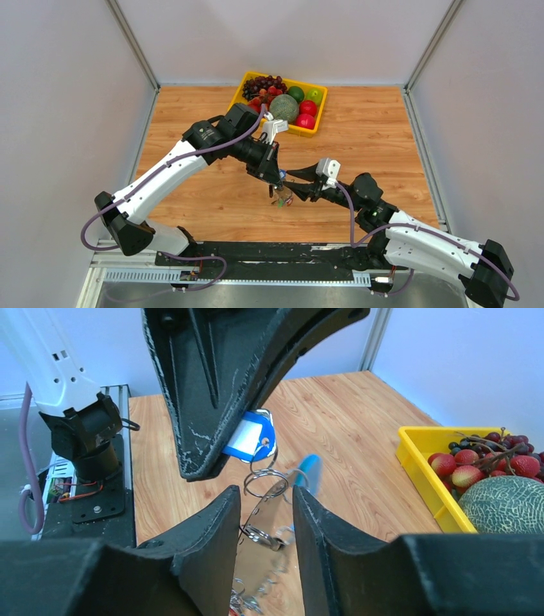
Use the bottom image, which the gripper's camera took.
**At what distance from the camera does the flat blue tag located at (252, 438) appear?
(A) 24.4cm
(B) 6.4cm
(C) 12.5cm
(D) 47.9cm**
C

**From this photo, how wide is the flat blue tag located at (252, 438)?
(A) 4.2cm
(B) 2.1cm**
B

